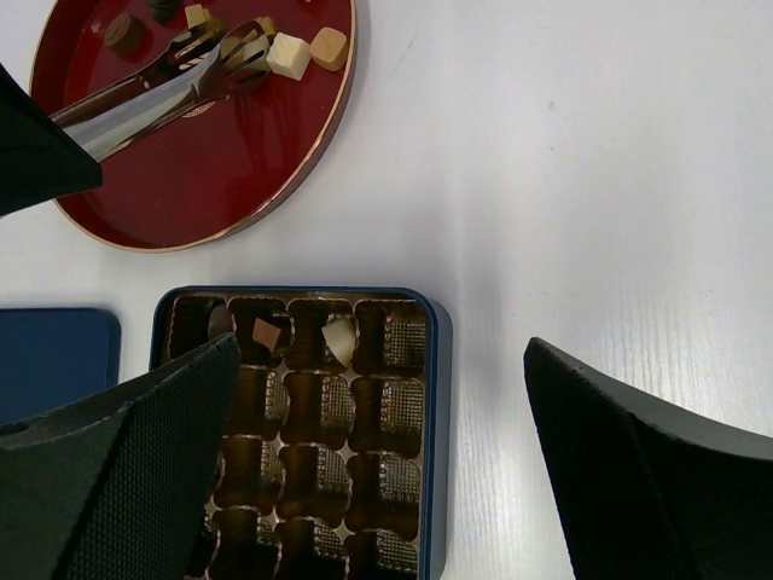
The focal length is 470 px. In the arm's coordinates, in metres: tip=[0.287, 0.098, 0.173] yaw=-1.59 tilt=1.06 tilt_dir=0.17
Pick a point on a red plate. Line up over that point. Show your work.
Red plate: pixel (219, 168)
Where the gripper would land: (462, 354)
Error right in the image ≈ -0.185 m
Error up in the image ≈ 0.141 m
Image right, in the arm's axes = (cos(yaw), sin(yaw)) = (cos(-1.59), sin(-1.59)) = (-0.019, -1.000)
Image up, in the arm's axes = (-sin(yaw), cos(yaw)) = (1.000, -0.019)
Move = error right · image right + error up · image up = -0.185 · (-0.019, -1.000) + 0.141 · (1.000, -0.019) = (0.145, 0.182) m
Goal = tip + move = (0.287, 0.098) + (0.145, 0.182) = (0.432, 0.280) m
Length of the move = √(0.145² + 0.182²) = 0.233 m
Lined up already (within 0.02 m)? 0.233 ≥ 0.02, so no
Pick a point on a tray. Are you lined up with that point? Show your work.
Tray: pixel (331, 477)
Where the gripper would land: (462, 354)
Error right in the image ≈ -0.084 m
Error up in the image ≈ -0.080 m
Image right, in the arm's axes = (cos(yaw), sin(yaw)) = (cos(-1.59), sin(-1.59)) = (-0.019, -1.000)
Image up, in the arm's axes = (-sin(yaw), cos(yaw)) = (1.000, -0.019)
Move = error right · image right + error up · image up = -0.084 · (-0.019, -1.000) + (-0.080) · (1.000, -0.019) = (-0.078, 0.086) m
Goal = tip + move = (0.287, 0.098) + (-0.078, 0.086) = (0.209, 0.184) m
Length of the move = √((-0.078)² + 0.086²) = 0.116 m
Lined up (within 0.02 m)? 0.116 ≥ 0.02, so no
